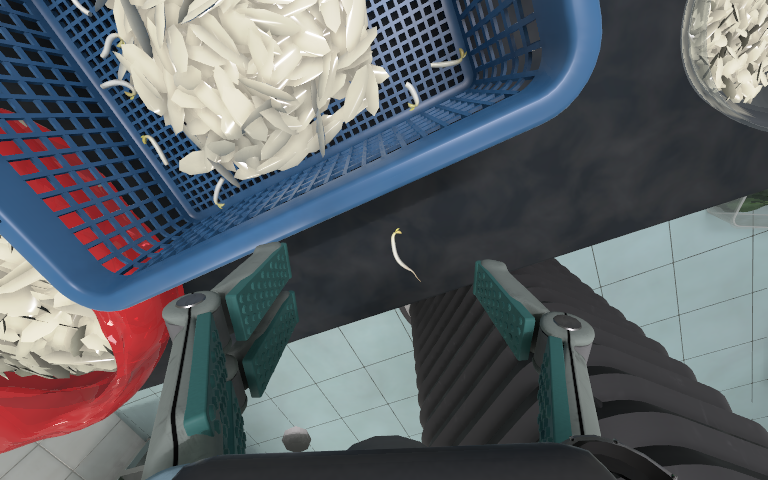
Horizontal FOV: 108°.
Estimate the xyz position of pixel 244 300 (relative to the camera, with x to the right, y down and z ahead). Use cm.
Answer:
(-4.6, 2.0, 9.2)

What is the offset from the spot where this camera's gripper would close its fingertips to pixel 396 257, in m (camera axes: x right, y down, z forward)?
(0.013, -0.006, 0.162)

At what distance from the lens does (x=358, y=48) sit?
21.4 centimetres

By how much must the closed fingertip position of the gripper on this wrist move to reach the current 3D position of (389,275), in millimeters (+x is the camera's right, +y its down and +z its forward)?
(6, 15, 175)

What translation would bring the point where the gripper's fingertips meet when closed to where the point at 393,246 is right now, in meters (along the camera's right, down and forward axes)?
(0.010, -0.017, 0.158)

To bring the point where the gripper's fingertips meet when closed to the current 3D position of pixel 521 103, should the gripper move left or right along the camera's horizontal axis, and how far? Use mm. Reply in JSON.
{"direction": "right", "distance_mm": 68}

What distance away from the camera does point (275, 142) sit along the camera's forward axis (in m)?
0.239

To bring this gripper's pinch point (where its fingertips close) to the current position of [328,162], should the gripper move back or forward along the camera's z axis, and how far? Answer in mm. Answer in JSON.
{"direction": "forward", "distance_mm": 105}

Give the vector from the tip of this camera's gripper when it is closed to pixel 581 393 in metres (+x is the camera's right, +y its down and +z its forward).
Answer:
(0.048, 0.014, -0.062)

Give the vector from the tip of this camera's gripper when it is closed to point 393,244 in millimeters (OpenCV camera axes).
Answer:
(10, -19, 157)

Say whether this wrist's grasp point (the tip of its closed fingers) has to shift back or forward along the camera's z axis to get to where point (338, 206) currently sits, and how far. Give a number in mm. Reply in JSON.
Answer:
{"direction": "forward", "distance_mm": 28}

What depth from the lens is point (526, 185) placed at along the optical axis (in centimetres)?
26.5

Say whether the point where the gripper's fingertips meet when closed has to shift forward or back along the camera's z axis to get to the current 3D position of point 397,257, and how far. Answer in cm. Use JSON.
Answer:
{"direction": "forward", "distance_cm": 16.2}

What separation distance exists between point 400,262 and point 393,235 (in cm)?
3.1

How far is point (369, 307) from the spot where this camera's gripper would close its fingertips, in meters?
0.200

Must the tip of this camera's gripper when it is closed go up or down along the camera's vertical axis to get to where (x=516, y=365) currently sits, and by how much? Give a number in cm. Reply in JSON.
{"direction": "down", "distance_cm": 14.6}

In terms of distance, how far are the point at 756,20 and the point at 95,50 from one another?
1.681ft

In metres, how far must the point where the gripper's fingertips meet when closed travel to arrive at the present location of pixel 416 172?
0.066

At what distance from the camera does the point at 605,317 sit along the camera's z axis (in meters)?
0.463
